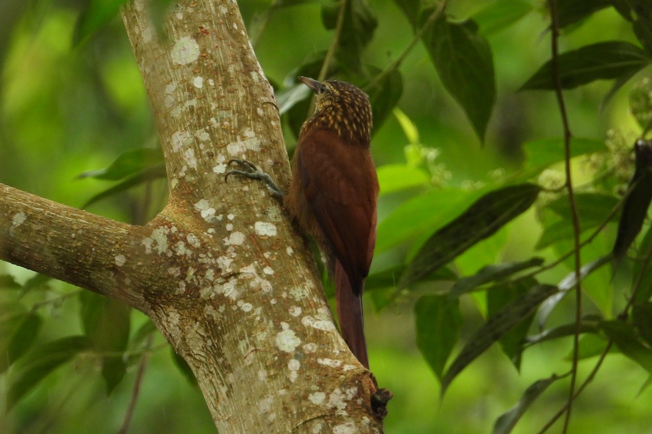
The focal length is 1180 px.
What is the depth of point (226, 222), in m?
0.65
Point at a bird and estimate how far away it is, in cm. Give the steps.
Location: (336, 196)
Edges: (323, 81), (365, 367)
Size in pixels = √((365 − 323)² + (367 − 81)²) = 289 px
Physical size ≈ 20.5 cm
Depth = focal length × physical size / size in pixels = 1180 × 20.5 / 289 = 83.7 cm
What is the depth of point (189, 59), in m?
0.68
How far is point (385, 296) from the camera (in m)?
0.80
